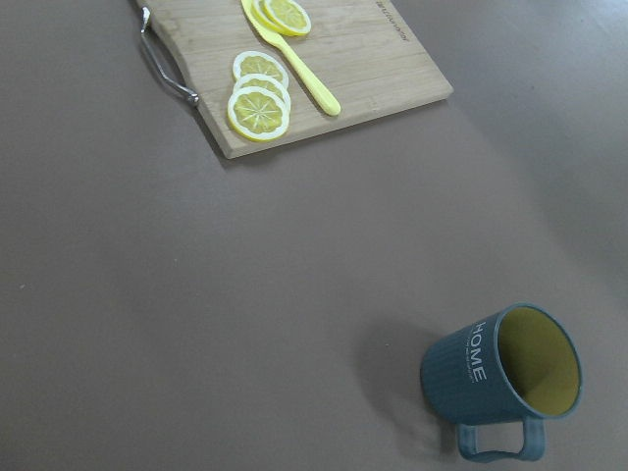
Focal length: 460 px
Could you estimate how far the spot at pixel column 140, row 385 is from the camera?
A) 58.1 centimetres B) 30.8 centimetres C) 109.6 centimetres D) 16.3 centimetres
B
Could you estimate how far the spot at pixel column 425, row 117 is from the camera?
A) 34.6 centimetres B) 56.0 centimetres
B
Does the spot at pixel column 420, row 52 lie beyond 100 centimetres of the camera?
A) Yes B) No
B
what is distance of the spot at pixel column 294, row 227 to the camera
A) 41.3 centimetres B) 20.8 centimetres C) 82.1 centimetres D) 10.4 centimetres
A
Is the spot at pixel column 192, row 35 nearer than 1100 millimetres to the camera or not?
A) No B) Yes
B
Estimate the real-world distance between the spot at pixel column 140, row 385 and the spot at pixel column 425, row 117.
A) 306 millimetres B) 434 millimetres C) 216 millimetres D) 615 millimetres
B
